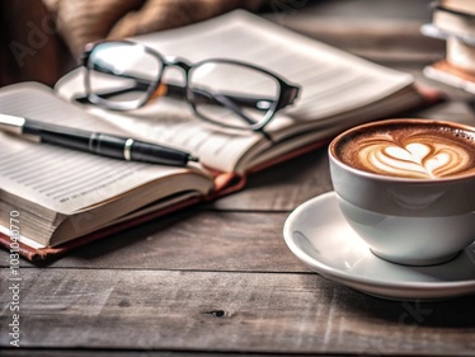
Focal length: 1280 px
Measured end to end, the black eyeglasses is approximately 5.7 in.
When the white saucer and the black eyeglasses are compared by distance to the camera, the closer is the white saucer.
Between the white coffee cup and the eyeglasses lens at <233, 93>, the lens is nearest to the white coffee cup.
